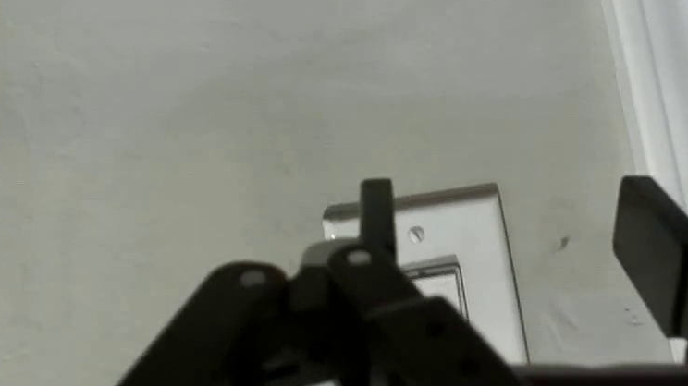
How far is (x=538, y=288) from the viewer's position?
0.992ft

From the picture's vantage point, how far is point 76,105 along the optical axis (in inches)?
12.50

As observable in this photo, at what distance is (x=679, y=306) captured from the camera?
13.1 centimetres

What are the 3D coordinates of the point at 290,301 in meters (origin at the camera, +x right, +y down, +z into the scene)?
(-0.009, 0.019, 0.118)

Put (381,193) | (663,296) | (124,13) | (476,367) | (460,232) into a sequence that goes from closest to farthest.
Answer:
(476,367), (663,296), (381,193), (460,232), (124,13)

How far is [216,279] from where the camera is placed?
12.1cm

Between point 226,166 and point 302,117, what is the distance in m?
0.041

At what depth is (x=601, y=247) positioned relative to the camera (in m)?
0.304

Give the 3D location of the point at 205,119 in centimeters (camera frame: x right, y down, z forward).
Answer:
(-6.3, -3.4, 31.5)

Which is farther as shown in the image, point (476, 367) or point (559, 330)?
point (559, 330)

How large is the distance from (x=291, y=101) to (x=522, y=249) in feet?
0.413

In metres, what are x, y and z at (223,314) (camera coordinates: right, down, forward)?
(-0.019, 0.019, 0.109)

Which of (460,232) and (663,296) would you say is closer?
(663,296)

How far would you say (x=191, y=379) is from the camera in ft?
0.312

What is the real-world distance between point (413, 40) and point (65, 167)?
17.0cm

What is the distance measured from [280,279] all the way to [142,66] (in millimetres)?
230

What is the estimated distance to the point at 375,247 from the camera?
127 mm

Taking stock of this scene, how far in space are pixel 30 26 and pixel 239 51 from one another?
0.319ft

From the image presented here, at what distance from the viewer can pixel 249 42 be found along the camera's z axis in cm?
32.2

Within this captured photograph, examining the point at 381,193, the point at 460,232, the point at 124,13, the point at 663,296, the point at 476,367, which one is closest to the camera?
the point at 476,367

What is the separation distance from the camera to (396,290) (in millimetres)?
114

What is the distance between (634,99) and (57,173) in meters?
0.268
